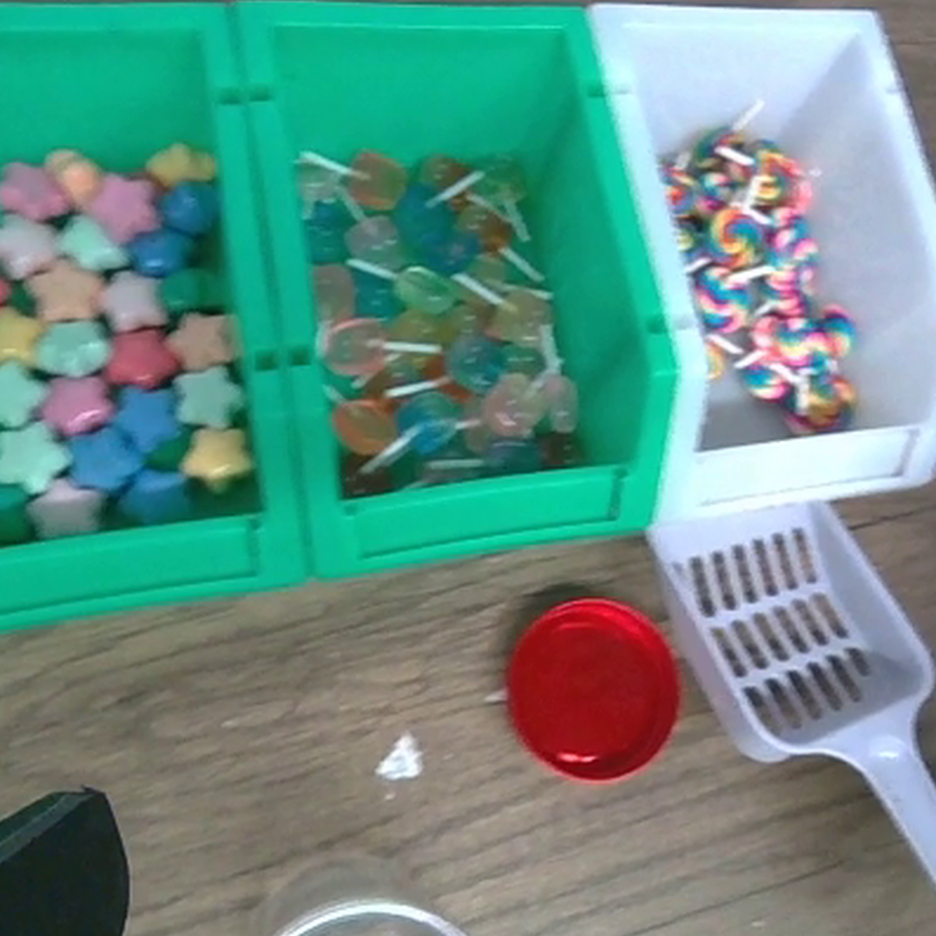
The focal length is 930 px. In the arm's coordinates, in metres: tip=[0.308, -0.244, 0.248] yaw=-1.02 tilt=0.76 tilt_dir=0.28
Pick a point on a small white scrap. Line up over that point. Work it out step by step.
Small white scrap: pixel (401, 767)
Spot straight below the gripper: (379, 801)
Error right in the image ~ 0.007 m
Error up in the image ~ 0.012 m
Image right, in the arm's axes = (cos(yaw), sin(yaw)) = (cos(-1.02), sin(-1.02)) = (0.523, -0.852)
Image up, in the arm's axes = (-sin(yaw), cos(yaw)) = (0.852, 0.523)
Move = error right * image right + error up * image up = 0.007 * (0.523, -0.852) + 0.012 * (0.852, 0.523) = (0.014, 0.000) m
Goal = tip + move = (0.308, -0.244) + (0.014, 0.000) = (0.322, -0.244) m
Length of the move = sqrt(0.014**2 + 0.000**2) = 0.014 m
Lined up before the move (within 0.02 m)? 0.014 < 0.02, so yes
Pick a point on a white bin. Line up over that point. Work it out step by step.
White bin: pixel (684, 67)
Spot straight below the gripper: (379, 801)
Error right in the image ~ 0.100 m
Error up in the image ~ 0.270 m
Image right, in the arm's axes = (cos(yaw), sin(yaw)) = (cos(-1.02), sin(-1.02)) = (0.523, -0.852)
Image up, in the arm's axes = (-sin(yaw), cos(yaw)) = (0.852, 0.523)
Move = error right * image right + error up * image up = 0.100 * (0.523, -0.852) + 0.270 * (0.852, 0.523) = (0.282, 0.056) m
Goal = tip + move = (0.308, -0.244) + (0.282, 0.056) = (0.590, -0.188) m
Length of the move = sqrt(0.282**2 + 0.056**2) = 0.288 m
Lined up before the move (within 0.02 m)? 0.288 >= 0.02, so no
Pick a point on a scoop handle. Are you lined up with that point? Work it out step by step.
Scoop handle: pixel (890, 757)
Spot straight below the gripper: (379, 801)
Error right in the image ~ 0.183 m
Error up in the image ~ 0.013 m
Image right, in the arm's axes = (cos(yaw), sin(yaw)) = (cos(-1.02), sin(-1.02)) = (0.523, -0.852)
Image up, in the arm's axes = (-sin(yaw), cos(yaw)) = (0.852, 0.523)
Move = error right * image right + error up * image up = 0.183 * (0.523, -0.852) + 0.013 * (0.852, 0.523) = (0.107, -0.149) m
Goal = tip + move = (0.308, -0.244) + (0.107, -0.149) = (0.415, -0.393) m
Length of the move = sqrt(0.107**2 + (-0.149)**2) = 0.183 m
Lined up (within 0.02 m)? 0.183 >= 0.02, so no
